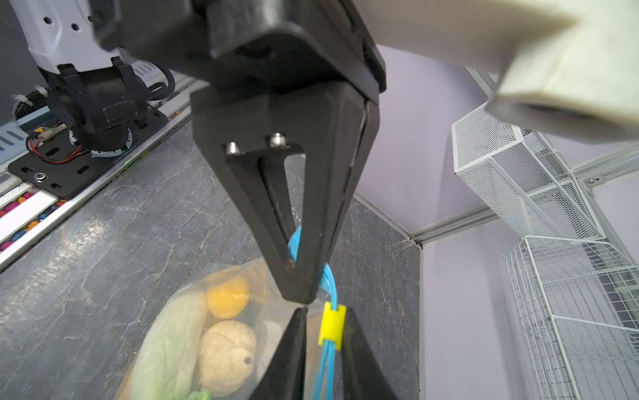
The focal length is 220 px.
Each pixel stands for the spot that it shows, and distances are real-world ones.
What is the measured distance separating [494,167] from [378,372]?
40.5 cm

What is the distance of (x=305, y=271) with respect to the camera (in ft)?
0.302

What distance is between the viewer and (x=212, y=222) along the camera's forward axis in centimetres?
40.3

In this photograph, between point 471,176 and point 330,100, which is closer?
point 330,100

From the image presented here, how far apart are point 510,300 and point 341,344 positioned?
601mm

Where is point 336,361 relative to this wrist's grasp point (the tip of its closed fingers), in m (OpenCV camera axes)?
(0.027, 0.248, 0.330)

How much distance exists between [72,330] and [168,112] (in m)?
0.348

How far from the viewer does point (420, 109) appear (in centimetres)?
50.2

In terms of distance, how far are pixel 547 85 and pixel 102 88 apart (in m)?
0.384

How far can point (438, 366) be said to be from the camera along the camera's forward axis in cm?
52.6

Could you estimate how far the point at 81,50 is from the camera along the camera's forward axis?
241 millimetres

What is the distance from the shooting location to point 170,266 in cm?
34.3

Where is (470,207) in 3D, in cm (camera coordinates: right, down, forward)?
(42.0, 4.0, 64.3)

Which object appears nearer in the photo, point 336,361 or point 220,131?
point 220,131

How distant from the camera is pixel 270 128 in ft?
0.252

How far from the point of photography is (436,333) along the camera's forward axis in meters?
0.570

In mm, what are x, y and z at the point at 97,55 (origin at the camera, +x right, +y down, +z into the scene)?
(-257, -145, 256)

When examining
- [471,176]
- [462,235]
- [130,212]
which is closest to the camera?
[130,212]

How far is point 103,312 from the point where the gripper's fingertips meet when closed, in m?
0.349

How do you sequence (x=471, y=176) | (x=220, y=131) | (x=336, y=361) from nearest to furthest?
(x=220, y=131)
(x=471, y=176)
(x=336, y=361)

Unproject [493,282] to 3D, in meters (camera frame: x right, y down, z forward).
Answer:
(0.406, 0.202, 0.537)

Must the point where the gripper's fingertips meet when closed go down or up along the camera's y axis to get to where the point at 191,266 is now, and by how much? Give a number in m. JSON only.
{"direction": "down", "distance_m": 0.060}

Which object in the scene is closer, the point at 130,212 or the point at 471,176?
the point at 130,212

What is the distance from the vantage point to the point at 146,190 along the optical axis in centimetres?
36.6

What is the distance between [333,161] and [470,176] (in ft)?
1.317

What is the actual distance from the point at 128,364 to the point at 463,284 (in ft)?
2.231

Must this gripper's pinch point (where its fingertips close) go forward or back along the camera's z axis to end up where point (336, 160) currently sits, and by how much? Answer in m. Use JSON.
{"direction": "back", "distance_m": 0.020}
